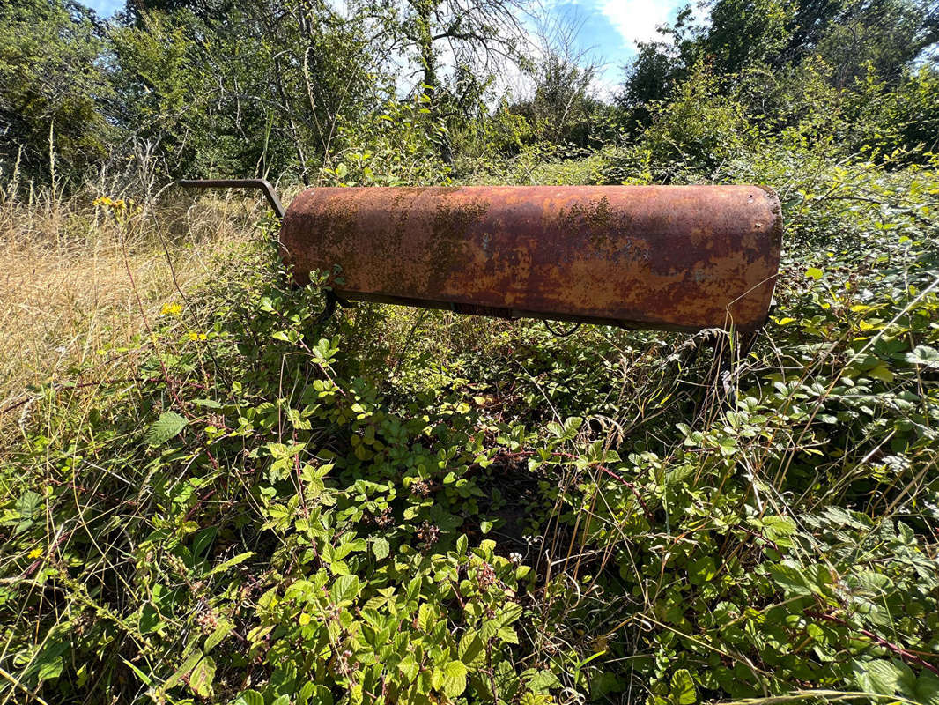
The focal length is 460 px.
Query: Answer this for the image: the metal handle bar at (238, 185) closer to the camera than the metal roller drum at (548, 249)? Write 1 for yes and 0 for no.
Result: 0
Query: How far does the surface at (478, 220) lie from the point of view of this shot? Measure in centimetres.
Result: 139.8 centimetres.
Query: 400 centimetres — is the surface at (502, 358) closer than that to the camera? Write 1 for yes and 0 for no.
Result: 1
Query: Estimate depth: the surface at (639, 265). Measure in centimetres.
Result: 127.5 centimetres.
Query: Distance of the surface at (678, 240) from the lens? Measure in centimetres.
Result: 124.7 centimetres.
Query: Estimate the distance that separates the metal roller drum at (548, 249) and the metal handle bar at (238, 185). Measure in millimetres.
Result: 1165 millimetres.
